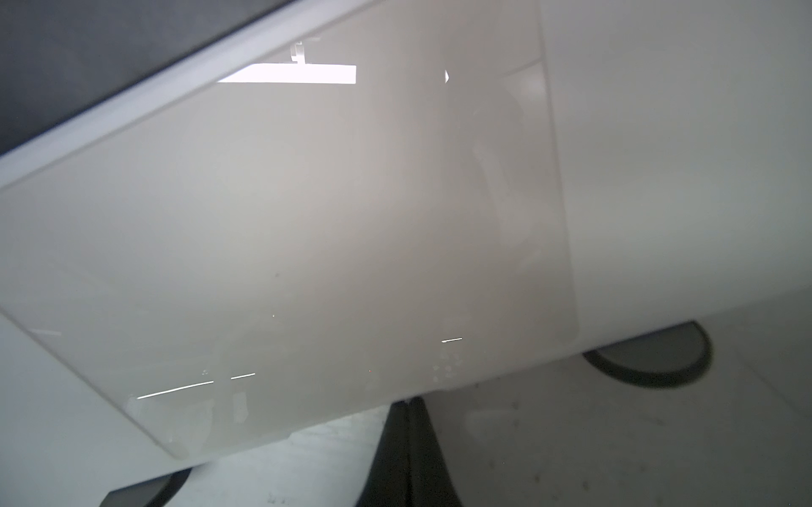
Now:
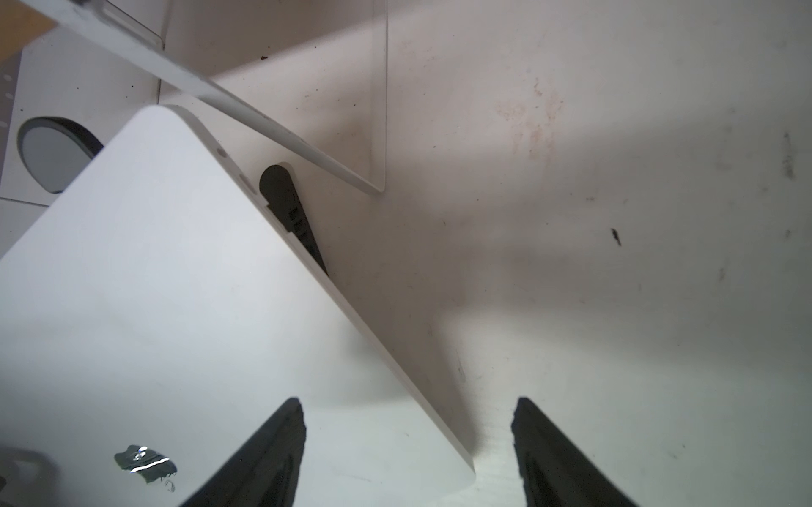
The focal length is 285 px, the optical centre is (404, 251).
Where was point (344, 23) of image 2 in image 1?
out of view
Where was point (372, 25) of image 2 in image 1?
out of view
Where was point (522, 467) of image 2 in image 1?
on the gripper
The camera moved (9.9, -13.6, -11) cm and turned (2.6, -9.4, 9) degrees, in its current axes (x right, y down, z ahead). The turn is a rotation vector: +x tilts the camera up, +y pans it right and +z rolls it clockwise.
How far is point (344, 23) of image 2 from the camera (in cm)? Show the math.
Match in image 1: out of view, so can't triangulate
Estimated depth ≈ 23.7 cm
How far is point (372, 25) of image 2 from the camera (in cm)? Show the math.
Match in image 1: out of view, so can't triangulate
Estimated depth ≈ 22.7 cm
